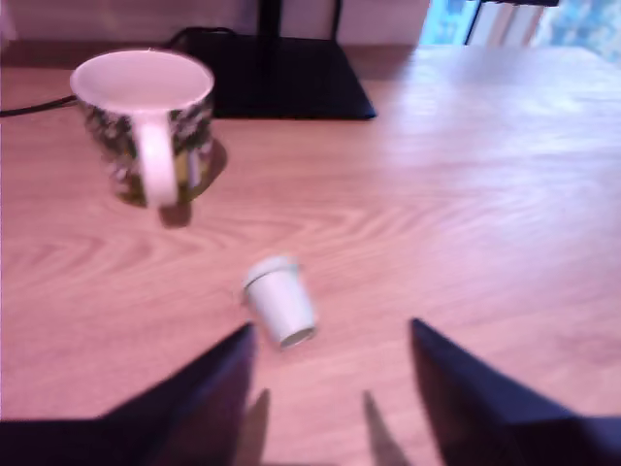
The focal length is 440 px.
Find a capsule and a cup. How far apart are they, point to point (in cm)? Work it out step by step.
Capsule: at (279, 302), depth ~ 24.0 cm
Cup: at (147, 127), depth ~ 25.8 cm
Difference across the image ~ 12.7 cm
Depth difference = 25.8 - 24.0 = 1.8 cm
Distance = sqrt(difference across the image**2 + depth difference**2) = sqrt(12.7**2 + 1.8**2) = 12.8 cm
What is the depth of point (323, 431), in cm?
21.7
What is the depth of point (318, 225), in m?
0.323
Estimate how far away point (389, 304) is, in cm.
27.9
